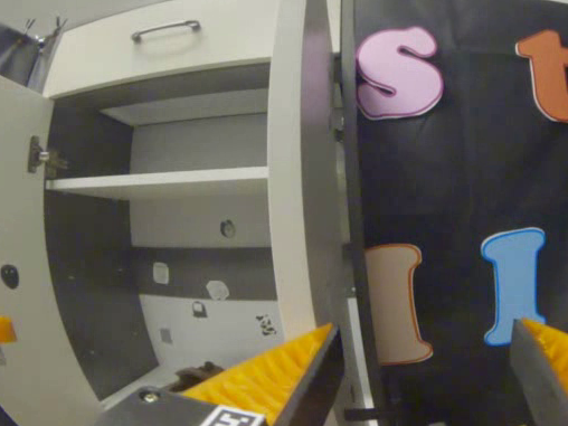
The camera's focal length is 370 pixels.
Which lies at a shorter distance from the camera: pixel (359,237) or pixel (445,348)? Use a full sentence.
=> Between pixel (359,237) and pixel (445,348), the lens is nearest to pixel (359,237).
Which lies at a shorter distance from the camera: pixel (399,199) or pixel (276,88)? Use a full sentence.
=> Between pixel (399,199) and pixel (276,88), the lens is nearest to pixel (276,88).
Pixel (471,262) and pixel (276,88): distance, in meters? No need to be exact. Use a full sentence.
=> The straight-line distance between pixel (471,262) and pixel (276,88) is 0.62 m.
Estimate how far pixel (505,189) lies from pixel (477,282) in the physical scene. I need it in meters. No need to be exact. Use a full sentence.
=> The real-world distance between pixel (477,282) and pixel (505,189) is approximately 0.22 m.
What's the straight distance from pixel (445,348) over to pixel (359,237), in meters? No need to be exact. Use a full sentence.
=> Pixel (445,348) and pixel (359,237) are 0.47 m apart.
What depth would a depth sensor at the camera report for pixel (471,262), in meters? No need to be exact. Use a full sentence.
=> From where the picture was taken, pixel (471,262) is about 0.62 m away.
